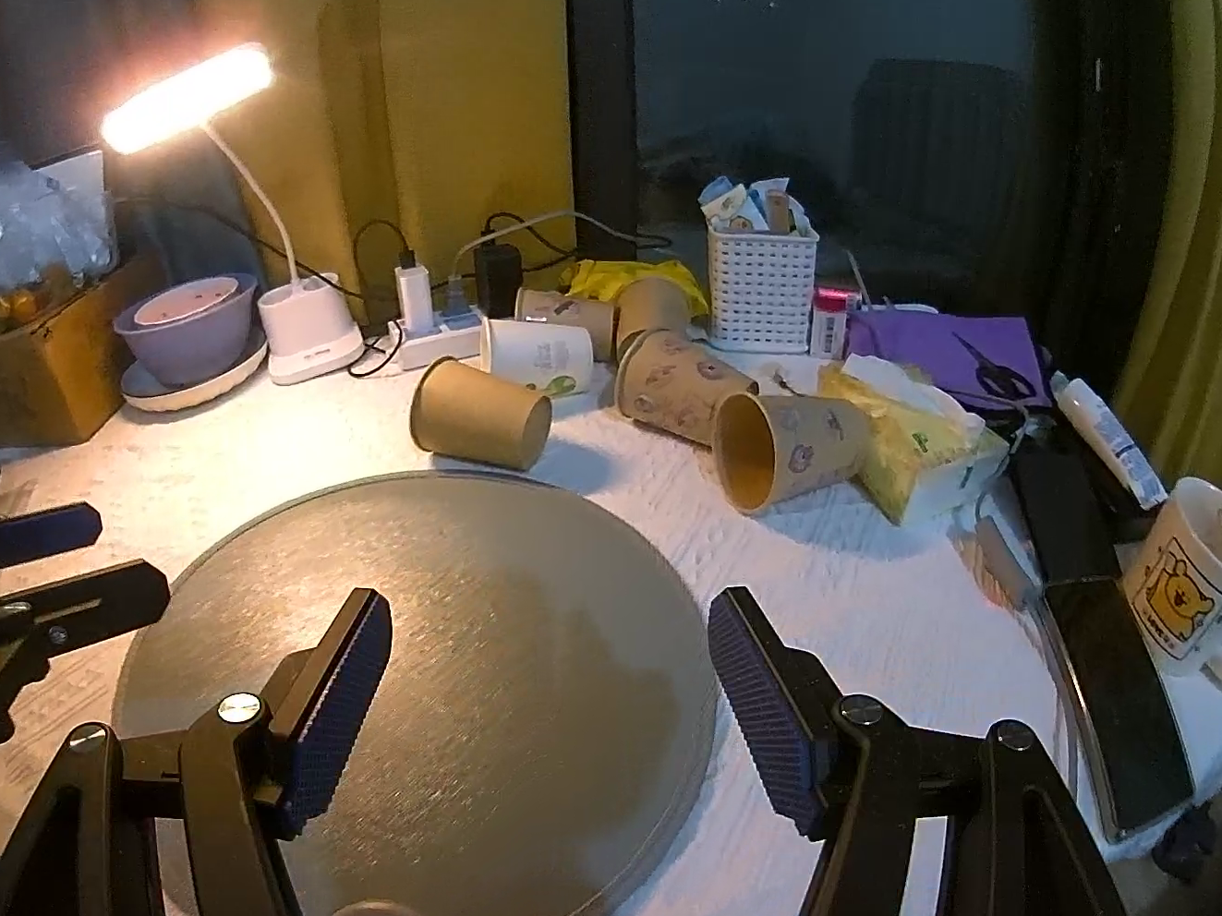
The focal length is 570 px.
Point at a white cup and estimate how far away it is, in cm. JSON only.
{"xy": [549, 358], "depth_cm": 43.3}
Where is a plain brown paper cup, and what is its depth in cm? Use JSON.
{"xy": [466, 413], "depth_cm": 36.9}
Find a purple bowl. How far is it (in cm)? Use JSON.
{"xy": [185, 350], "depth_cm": 47.0}
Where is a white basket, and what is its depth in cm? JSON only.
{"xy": [759, 271], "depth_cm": 47.7}
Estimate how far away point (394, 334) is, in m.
0.547
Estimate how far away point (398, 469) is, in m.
0.400
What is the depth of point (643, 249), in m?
0.589
